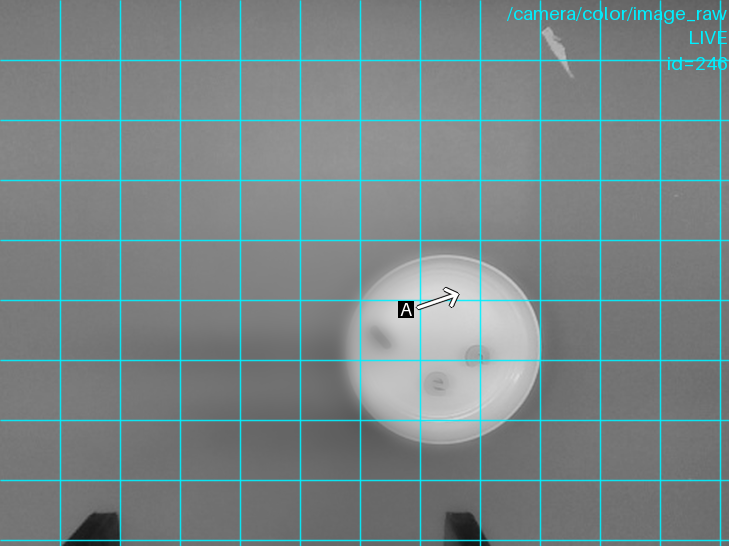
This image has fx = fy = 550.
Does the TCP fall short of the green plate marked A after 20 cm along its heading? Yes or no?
yes
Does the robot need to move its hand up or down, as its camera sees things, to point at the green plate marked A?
up
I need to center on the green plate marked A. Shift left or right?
right
